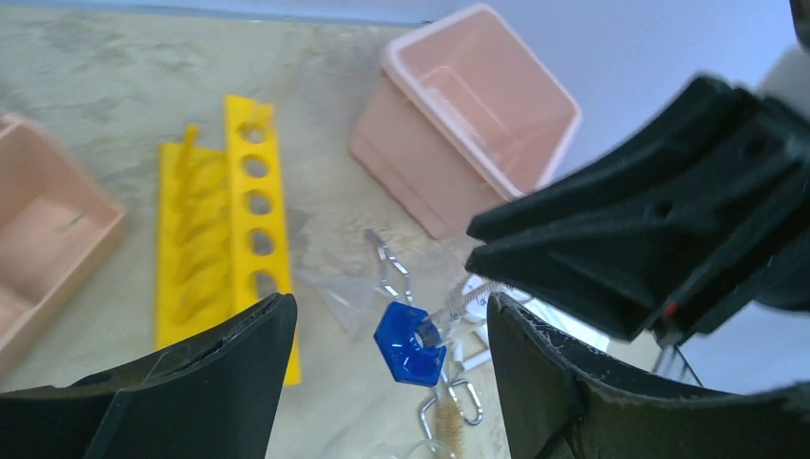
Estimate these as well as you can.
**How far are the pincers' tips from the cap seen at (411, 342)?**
The gap from the gripper tips to the cap seen at (411, 342) is around 10.6 cm.

